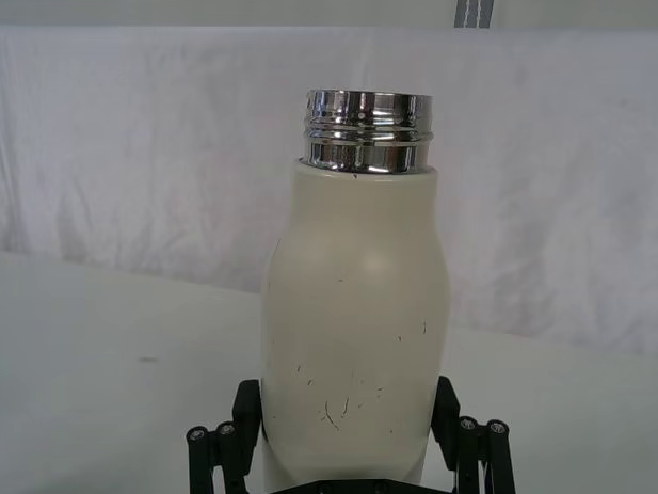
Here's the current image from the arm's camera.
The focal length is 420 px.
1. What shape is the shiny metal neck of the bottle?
A short cylinder
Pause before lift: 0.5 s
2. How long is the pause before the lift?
0.5 s
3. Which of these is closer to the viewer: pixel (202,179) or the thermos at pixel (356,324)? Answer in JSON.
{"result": "thermos at pixel (356,324)"}
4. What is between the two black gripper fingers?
A cream-coloured bottle is between the two black fingers.
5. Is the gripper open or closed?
Open, around the bottle
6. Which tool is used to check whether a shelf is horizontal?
A spirit level
